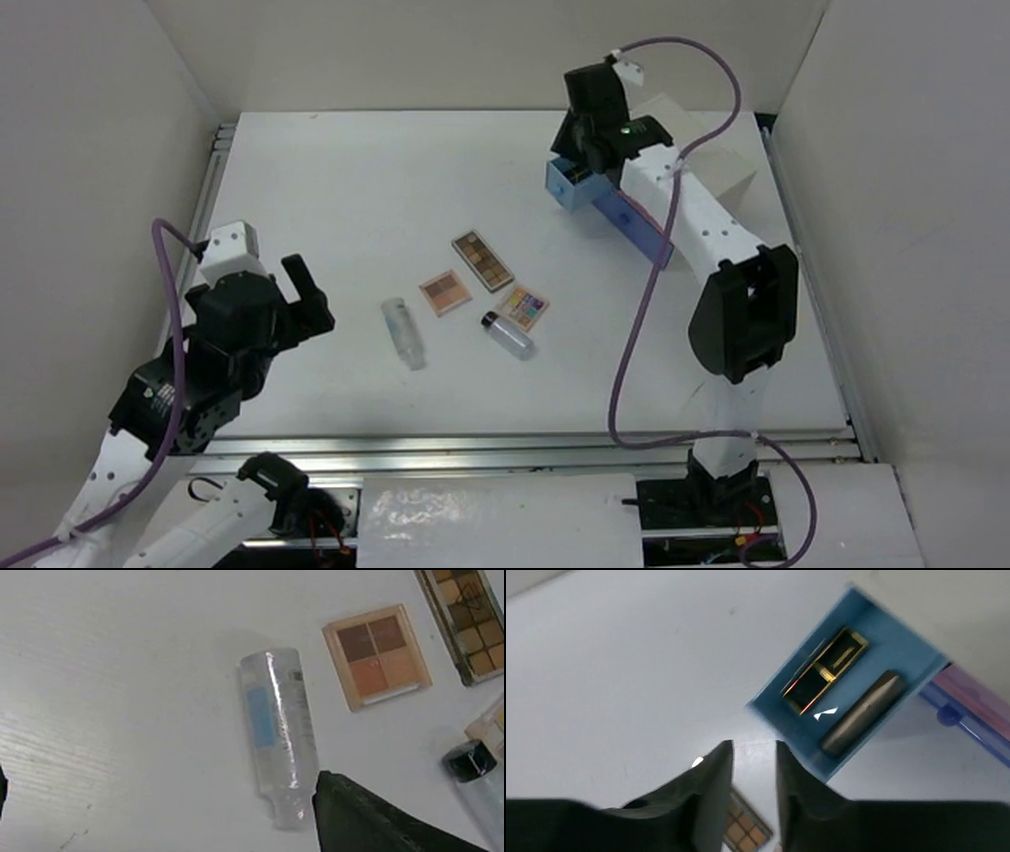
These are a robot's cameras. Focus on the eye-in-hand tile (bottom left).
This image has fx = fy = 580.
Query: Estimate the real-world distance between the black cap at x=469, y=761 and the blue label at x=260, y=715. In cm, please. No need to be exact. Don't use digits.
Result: Sixteen centimetres.
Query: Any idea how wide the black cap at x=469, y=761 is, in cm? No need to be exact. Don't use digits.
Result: Three centimetres.
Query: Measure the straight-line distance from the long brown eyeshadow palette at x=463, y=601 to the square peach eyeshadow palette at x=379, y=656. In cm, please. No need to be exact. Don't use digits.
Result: Nine centimetres.
